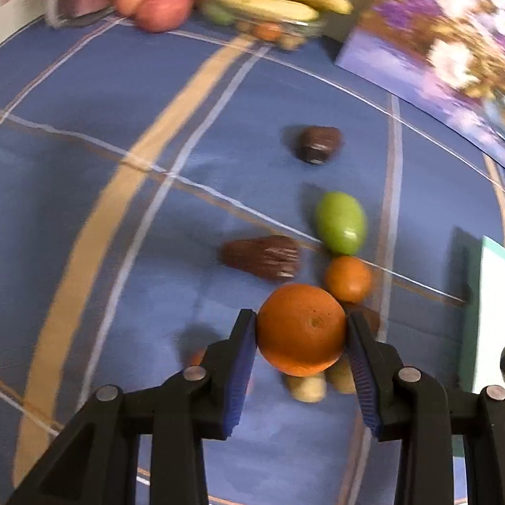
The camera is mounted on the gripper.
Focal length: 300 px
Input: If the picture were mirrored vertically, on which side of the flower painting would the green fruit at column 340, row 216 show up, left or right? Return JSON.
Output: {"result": "left"}
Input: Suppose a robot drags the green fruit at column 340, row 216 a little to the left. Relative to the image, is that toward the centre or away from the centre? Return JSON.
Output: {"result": "toward the centre"}
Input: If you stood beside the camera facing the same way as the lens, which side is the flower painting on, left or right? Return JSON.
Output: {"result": "right"}
